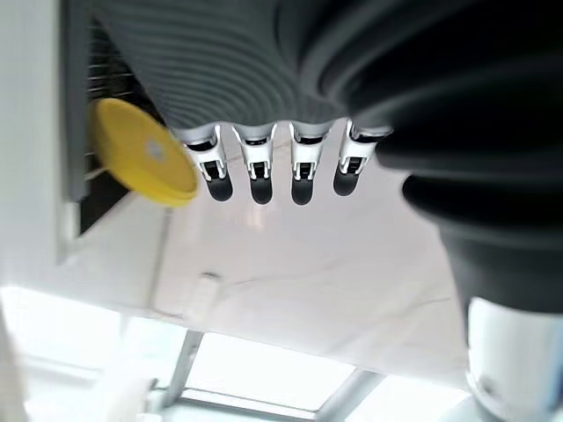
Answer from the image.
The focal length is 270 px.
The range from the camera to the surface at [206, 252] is 71.4 centimetres.
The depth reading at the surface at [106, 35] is 28.9 centimetres.
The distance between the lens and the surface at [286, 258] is 71.8 centimetres.
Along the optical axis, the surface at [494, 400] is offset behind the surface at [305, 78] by 4.5 centimetres.
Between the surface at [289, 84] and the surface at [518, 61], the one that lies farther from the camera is the surface at [289, 84].
